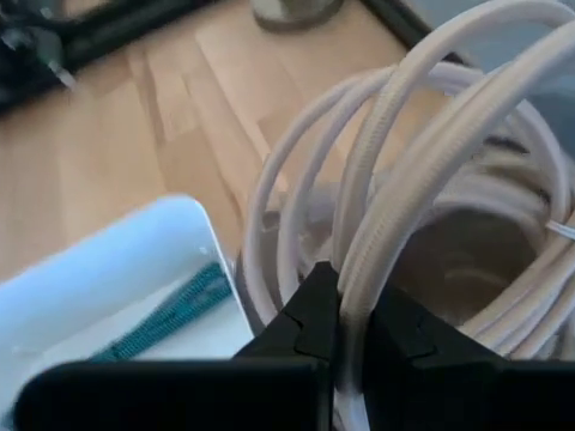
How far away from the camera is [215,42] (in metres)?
0.412

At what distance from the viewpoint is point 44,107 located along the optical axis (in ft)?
1.423

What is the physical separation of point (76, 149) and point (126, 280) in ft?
0.604

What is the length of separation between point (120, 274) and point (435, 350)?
0.818 ft

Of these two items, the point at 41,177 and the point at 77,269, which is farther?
the point at 41,177

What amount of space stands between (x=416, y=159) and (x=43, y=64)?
479 mm

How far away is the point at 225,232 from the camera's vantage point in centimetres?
30.3

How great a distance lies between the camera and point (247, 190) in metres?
0.316

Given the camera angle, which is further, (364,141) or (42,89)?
(42,89)

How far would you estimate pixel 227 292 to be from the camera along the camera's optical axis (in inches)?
10.58

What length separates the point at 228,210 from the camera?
0.312 meters

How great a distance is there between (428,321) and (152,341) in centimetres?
24.0

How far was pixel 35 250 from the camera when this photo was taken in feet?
1.128

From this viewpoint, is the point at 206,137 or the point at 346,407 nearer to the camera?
the point at 346,407

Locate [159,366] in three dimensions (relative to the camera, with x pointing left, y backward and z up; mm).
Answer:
(11, -35, -13)

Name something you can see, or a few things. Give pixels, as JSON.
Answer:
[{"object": "teal cable", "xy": [167, 317]}]

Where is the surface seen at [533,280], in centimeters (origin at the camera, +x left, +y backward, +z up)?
(-8.2, -12.5, -2.2)

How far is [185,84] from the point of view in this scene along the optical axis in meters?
0.394
